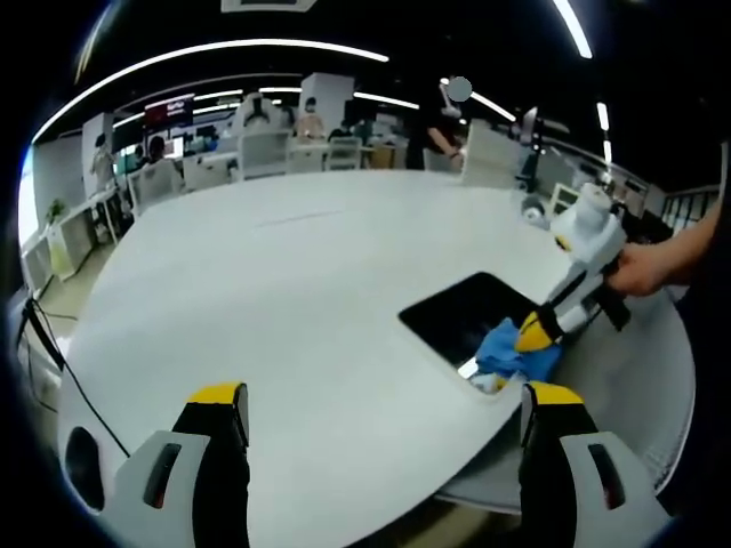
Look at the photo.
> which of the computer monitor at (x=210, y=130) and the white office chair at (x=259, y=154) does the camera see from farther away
computer monitor
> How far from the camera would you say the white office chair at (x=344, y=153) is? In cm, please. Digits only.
318.0
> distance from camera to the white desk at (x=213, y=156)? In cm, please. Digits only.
211.7
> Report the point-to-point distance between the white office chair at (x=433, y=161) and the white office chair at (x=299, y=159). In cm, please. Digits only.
186.2
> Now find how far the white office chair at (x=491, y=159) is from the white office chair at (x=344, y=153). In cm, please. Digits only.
254.4
